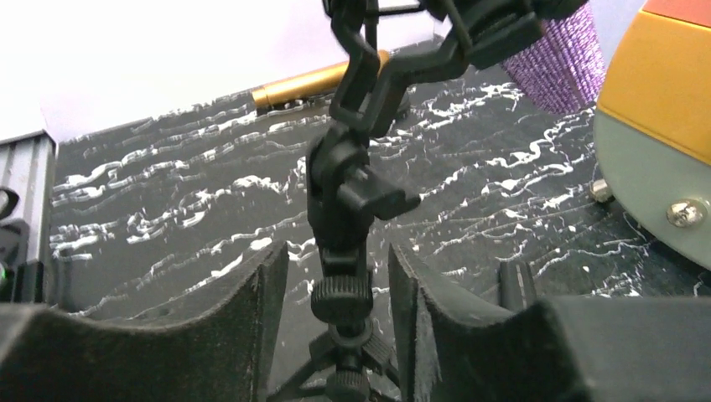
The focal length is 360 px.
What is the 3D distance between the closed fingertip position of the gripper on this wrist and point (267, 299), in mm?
41

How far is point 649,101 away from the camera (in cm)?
28.0

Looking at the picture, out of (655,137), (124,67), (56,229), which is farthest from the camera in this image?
(124,67)

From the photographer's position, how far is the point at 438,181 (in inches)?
16.10

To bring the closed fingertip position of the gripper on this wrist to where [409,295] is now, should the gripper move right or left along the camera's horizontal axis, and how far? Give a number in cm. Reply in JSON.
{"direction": "right", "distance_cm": 2.1}

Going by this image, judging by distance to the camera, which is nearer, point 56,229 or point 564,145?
point 56,229

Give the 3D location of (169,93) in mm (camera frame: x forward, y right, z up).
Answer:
(571, -295, 176)

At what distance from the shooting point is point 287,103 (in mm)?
572

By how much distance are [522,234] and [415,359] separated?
29.8cm

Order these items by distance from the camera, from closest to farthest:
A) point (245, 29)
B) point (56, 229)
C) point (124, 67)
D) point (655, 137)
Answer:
point (655, 137) → point (56, 229) → point (124, 67) → point (245, 29)

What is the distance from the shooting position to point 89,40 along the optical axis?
0.49m

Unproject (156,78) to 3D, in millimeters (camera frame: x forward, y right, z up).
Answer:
(551, -305, 193)

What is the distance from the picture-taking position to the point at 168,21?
52.3 centimetres

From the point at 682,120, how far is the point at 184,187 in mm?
469

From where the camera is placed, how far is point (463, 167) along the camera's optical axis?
1.392 feet

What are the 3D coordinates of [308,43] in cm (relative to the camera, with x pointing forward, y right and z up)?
(65.3, -8.5, 29.2)

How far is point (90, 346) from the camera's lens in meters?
0.04

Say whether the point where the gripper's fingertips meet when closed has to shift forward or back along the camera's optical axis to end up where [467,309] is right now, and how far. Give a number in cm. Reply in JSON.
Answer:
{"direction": "back", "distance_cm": 7.3}

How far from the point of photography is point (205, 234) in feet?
1.20

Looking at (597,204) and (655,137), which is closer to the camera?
(655,137)

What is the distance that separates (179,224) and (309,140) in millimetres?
197

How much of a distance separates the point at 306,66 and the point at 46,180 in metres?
0.43

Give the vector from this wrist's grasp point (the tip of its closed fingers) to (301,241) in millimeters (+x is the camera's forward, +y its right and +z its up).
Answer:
(201, -45, -18)

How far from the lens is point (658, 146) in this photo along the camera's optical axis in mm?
283

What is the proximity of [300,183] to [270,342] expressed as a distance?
30.9 centimetres

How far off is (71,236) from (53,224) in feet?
0.13

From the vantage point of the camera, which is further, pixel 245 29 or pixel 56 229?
pixel 245 29
